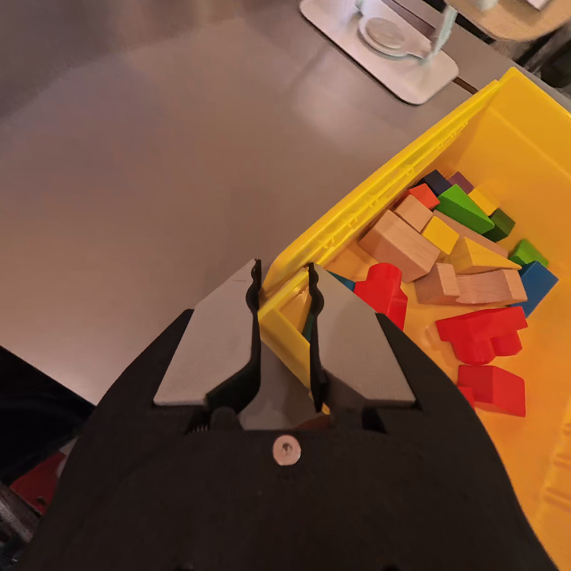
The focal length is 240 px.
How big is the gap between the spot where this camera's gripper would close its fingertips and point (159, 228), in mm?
118

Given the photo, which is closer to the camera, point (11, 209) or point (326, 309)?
point (326, 309)

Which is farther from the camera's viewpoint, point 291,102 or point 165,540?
point 291,102

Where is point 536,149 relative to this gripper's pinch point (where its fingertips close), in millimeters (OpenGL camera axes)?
(224, 107, -61)

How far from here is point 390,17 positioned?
1.246ft

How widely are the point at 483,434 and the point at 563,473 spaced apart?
0.617 feet

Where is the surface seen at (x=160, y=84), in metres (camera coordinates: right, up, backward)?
(-0.128, 0.206, -0.246)

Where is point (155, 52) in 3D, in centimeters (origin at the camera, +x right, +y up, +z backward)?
(-14.0, 25.1, -25.8)

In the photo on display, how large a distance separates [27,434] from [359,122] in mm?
472

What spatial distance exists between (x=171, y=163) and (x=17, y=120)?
0.12 metres

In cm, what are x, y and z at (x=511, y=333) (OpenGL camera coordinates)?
(18.7, -4.0, -19.9)

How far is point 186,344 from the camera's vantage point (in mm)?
79

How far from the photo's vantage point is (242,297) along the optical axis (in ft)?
0.33

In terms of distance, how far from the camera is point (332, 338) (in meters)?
0.08

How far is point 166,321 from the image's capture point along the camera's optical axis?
0.18 metres

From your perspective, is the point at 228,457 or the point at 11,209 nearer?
the point at 228,457

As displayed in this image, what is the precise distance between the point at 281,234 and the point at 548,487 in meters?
0.26

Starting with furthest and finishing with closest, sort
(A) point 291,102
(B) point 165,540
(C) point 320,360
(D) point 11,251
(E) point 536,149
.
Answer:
(A) point 291,102, (E) point 536,149, (D) point 11,251, (C) point 320,360, (B) point 165,540

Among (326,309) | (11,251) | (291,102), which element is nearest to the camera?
(326,309)

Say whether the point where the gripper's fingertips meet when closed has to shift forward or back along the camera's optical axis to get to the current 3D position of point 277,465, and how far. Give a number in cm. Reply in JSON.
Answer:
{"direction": "back", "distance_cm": 10.5}

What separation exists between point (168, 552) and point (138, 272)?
0.18 meters

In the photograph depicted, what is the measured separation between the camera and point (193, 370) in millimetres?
71

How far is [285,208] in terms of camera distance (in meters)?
0.23

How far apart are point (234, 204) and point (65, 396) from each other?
0.27 metres

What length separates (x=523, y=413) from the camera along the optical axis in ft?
0.59

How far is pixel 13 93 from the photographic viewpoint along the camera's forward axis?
20.8 centimetres

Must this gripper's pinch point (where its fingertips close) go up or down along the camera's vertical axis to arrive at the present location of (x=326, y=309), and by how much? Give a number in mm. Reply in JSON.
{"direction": "down", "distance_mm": 24}
